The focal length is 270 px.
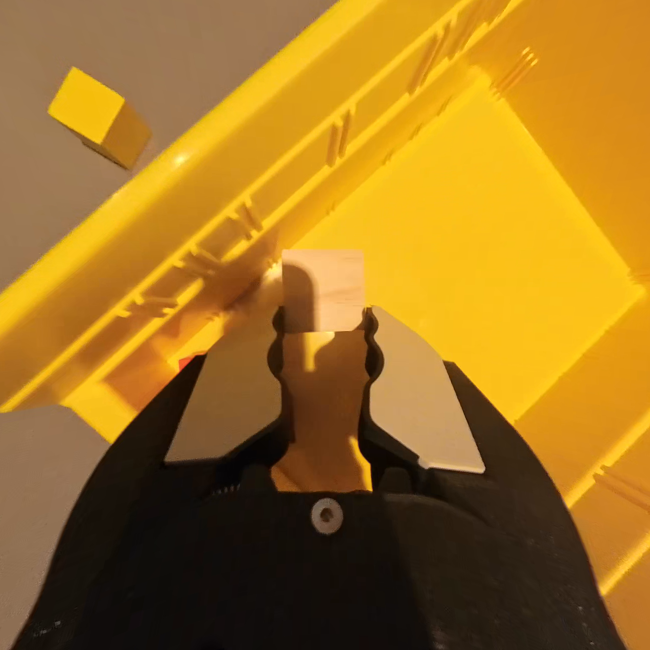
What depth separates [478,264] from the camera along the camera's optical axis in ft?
0.58

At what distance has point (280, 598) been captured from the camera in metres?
0.04

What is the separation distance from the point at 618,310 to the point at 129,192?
277mm

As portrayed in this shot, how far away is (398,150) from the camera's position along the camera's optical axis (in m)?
0.17

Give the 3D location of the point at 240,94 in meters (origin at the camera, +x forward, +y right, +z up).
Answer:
(0.062, -0.019, 0.052)

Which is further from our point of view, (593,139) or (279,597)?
(593,139)

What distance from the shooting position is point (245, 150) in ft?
0.23

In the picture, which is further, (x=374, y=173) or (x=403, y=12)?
(x=374, y=173)

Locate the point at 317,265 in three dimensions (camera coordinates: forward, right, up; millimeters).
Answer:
(133, -4, 29)

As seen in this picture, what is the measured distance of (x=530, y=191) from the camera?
0.18 m

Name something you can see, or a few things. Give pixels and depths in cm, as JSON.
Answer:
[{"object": "bin wall", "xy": [177, 177], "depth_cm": 6.2}, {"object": "small wooden cube", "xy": [323, 291], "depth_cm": 13.2}]

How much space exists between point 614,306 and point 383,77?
0.708 ft

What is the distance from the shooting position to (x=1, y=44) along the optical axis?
14.3 cm

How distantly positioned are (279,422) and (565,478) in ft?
0.54

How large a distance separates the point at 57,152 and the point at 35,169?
0.01 meters

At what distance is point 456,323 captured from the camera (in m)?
0.18

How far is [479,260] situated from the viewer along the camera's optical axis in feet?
0.58

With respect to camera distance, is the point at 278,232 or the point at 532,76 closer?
the point at 278,232
